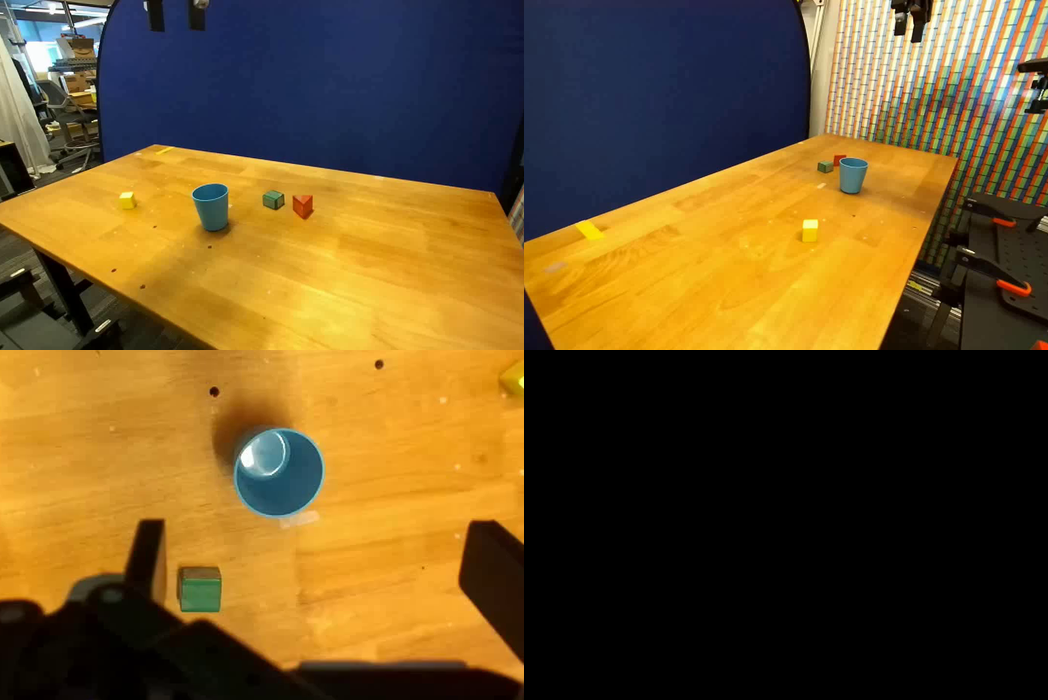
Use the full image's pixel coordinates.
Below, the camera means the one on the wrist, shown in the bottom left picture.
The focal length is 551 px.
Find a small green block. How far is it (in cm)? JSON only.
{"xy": [200, 594], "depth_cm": 60.2}
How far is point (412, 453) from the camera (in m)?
0.60
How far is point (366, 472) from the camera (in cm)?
60.1
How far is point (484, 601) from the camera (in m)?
0.15
